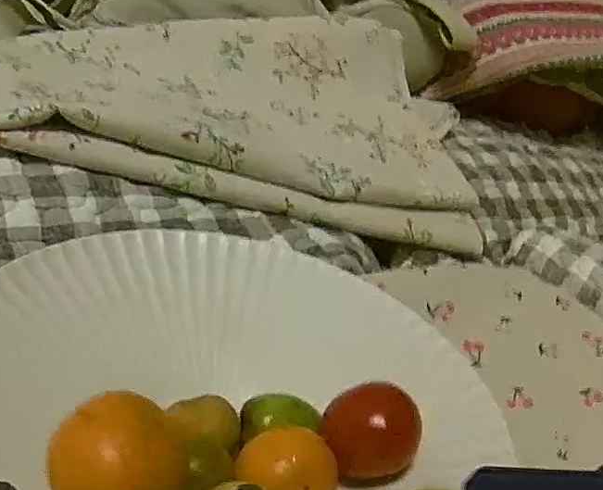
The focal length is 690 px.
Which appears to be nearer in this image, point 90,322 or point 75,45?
point 90,322

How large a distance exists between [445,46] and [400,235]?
0.250 m

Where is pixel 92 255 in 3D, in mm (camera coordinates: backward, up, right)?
(-285, -4, -89)

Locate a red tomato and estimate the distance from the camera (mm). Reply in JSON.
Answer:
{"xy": [371, 427], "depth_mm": 229}

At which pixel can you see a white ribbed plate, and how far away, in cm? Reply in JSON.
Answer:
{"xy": [191, 318], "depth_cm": 29.2}

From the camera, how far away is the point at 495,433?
25.3 cm

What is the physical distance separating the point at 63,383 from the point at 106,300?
0.157 ft

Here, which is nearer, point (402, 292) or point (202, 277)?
point (202, 277)

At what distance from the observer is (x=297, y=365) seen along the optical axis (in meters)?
0.291

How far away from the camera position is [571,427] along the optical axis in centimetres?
31.5

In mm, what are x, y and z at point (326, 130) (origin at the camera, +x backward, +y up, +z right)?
(-464, 77, 19)

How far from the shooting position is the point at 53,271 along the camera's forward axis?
0.885 feet

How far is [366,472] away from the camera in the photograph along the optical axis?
0.761ft

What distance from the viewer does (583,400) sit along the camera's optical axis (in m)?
0.329

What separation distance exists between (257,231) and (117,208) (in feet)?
0.240

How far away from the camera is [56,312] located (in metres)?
0.258

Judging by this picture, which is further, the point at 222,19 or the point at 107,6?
the point at 107,6

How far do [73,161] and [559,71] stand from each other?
1.581ft

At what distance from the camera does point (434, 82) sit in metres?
0.590
